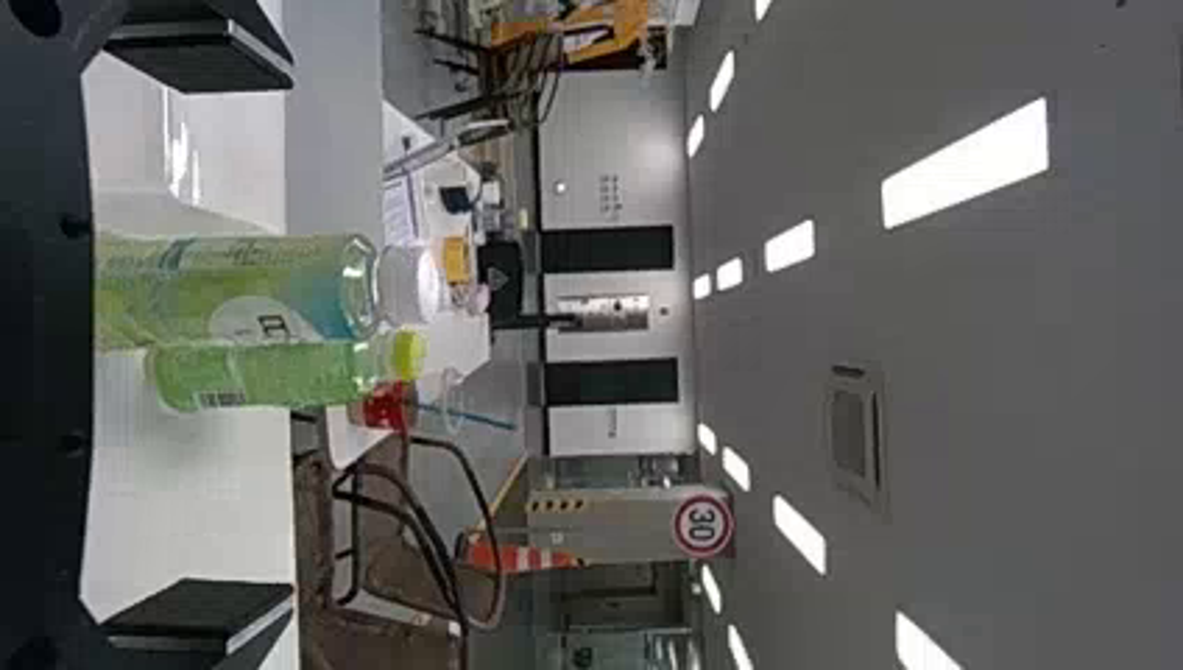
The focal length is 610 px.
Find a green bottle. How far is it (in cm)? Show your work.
Location: (311, 372)
Edges: (155, 382), (419, 364)
Size in pixels = √((419 − 155)² + (382 − 364)²) = 265 px
Physical size ≈ 15.3 cm
Distance from the camera = focal length × physical size ÷ size in pixels = 610 × 15.3 ÷ 265 = 35.2 cm
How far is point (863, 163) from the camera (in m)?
3.71
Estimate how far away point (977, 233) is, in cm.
265.1
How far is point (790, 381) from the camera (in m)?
5.14
